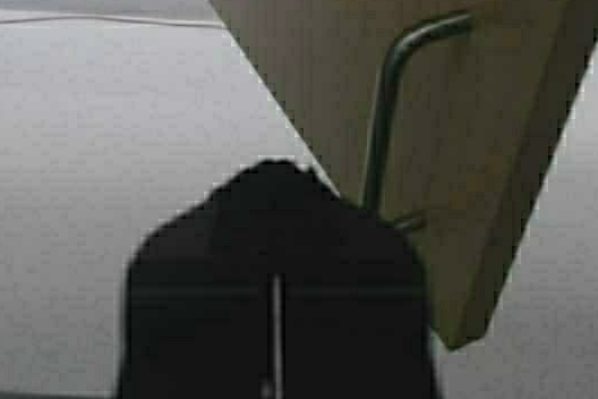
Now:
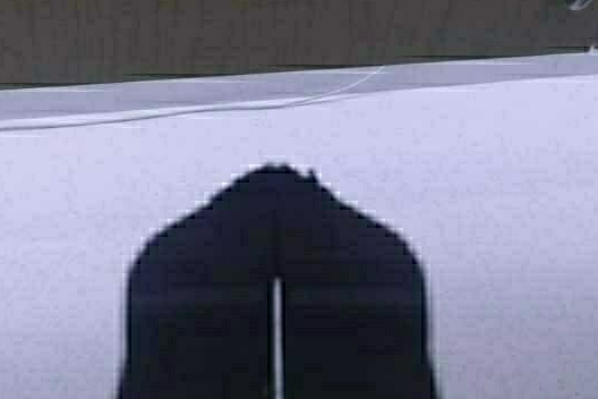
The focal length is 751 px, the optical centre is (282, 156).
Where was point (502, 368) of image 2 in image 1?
[581, 250]
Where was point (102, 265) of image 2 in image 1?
[271, 132]
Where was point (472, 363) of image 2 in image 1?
[557, 242]
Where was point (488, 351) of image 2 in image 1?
[572, 237]
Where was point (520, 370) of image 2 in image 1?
[596, 253]
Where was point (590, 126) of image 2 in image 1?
out of view
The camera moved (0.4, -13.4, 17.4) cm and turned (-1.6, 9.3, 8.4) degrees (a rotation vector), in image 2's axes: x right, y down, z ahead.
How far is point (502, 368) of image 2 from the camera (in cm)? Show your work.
Match in image 1: (581, 250)
Lens distortion: small
With the camera's turn undone = (581, 250) rotated by (1.6, -9.3, -8.4) degrees = (455, 191)
Shift in y = 191 − 368 = -177 px
Pixels from centre = 191 − 156 = 35 px
Depth = (focal length × move down − pixels from centre × move ahead) / shift = (751 × (-13.4) − 35 × 17.4) / (-177) = (-10063.4 − 609) / (-177) = -10672.4 / (-177) = 60.3 cm
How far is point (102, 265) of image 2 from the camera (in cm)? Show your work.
Match in image 1: (271, 132)
Lens distortion: small
With the camera's turn undone = (271, 132) rotated by (1.6, -9.3, -8.4) degrees = (143, 121)
Shift in y = 121 − 265 = -144 px
Pixels from centre = 121 − 156 = -35 px
Depth = (focal length × move down − pixels from centre × move ahead) / shift = (751 × (-13.4) − (-35) × 17.4) / (-144) = (-10063.4 − (-609)) / (-144) = -9454.4 / (-144) = 65.7 cm
